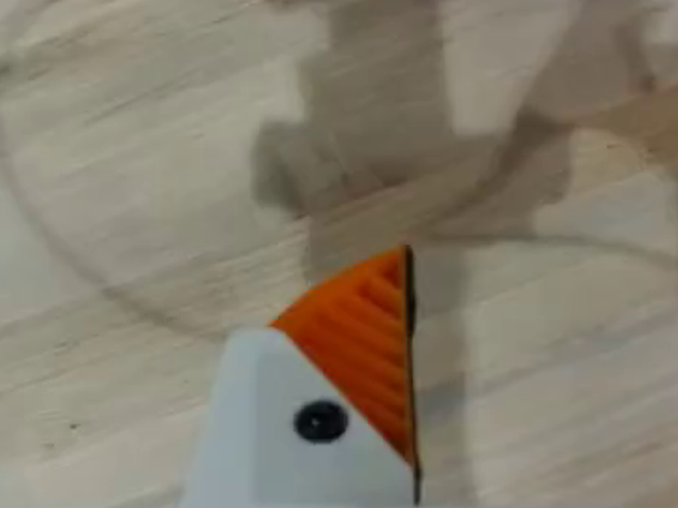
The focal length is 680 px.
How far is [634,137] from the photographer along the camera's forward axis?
340 millimetres

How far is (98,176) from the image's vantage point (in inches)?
13.00

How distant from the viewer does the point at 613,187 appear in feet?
1.130

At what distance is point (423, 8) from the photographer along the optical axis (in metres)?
0.323

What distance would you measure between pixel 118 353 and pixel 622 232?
266 millimetres

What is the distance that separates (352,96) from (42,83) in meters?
0.138

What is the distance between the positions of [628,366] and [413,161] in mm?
169

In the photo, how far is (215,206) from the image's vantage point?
1.102 feet

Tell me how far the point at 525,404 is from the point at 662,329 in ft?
0.285

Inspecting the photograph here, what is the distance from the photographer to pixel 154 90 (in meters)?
0.324

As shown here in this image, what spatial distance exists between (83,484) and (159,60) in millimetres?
215

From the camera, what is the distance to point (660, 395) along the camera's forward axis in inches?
14.60

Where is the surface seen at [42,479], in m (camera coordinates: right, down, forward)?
(-0.149, 0.114, 0.358)

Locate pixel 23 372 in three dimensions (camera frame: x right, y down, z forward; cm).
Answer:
(-15.2, 5.8, 34.6)

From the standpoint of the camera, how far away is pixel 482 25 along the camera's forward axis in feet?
1.069

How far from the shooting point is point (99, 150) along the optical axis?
0.328 m

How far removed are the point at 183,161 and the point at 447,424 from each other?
19.3cm

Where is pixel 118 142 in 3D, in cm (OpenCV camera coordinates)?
(-10.1, -5.1, 32.8)
